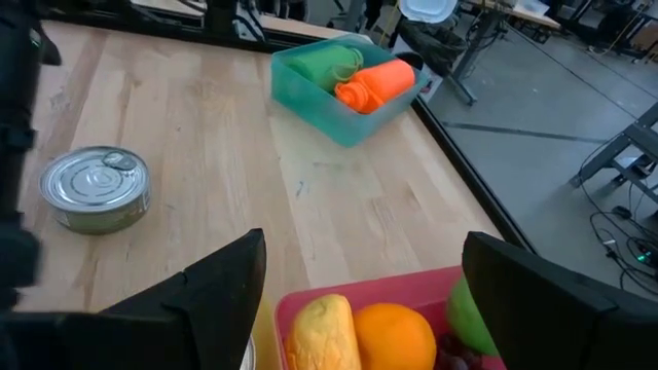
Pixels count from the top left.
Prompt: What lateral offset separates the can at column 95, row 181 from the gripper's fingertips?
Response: Around 23.0cm to the left.

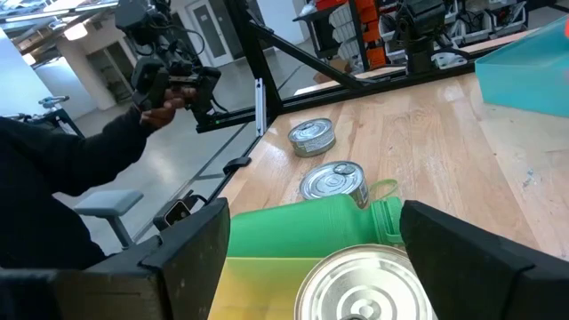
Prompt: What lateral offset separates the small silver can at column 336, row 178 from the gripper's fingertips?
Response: Around 5.5cm to the right.

